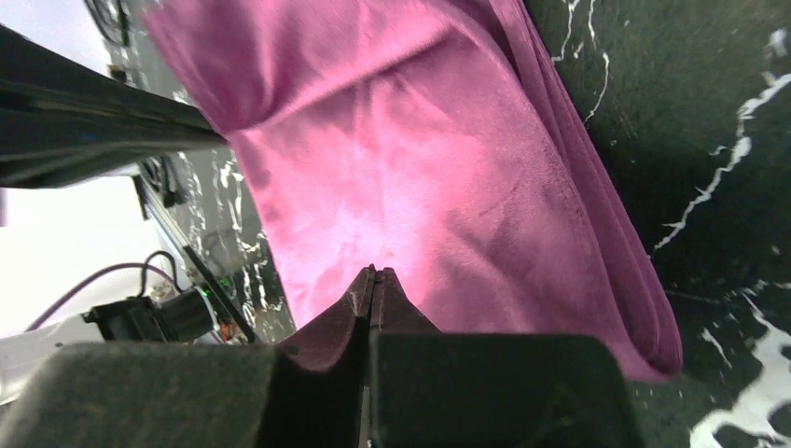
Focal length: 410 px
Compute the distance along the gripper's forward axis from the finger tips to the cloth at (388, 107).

0.067 m.

